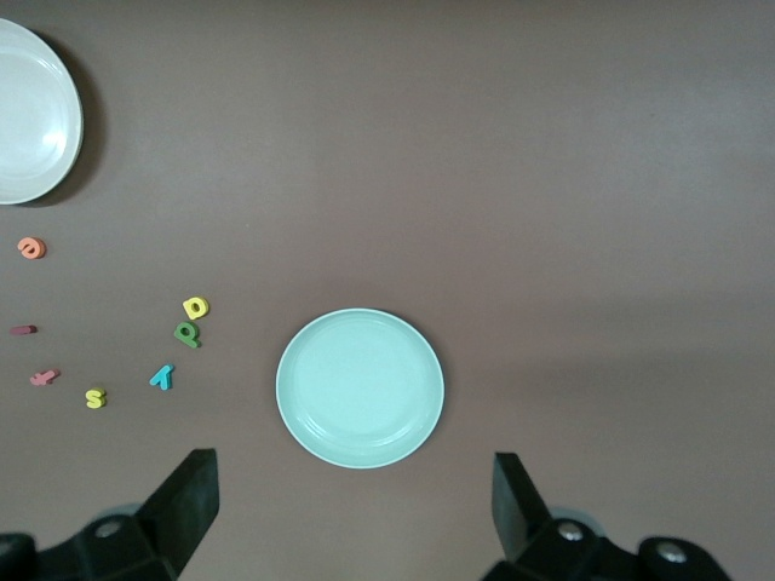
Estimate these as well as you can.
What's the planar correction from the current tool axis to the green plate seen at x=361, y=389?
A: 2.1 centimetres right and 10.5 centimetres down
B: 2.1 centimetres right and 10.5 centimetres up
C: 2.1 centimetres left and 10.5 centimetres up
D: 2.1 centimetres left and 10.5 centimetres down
D
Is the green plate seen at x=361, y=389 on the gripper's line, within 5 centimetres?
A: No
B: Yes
A
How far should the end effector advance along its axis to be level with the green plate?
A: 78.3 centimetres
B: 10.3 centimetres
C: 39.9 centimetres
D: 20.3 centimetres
C
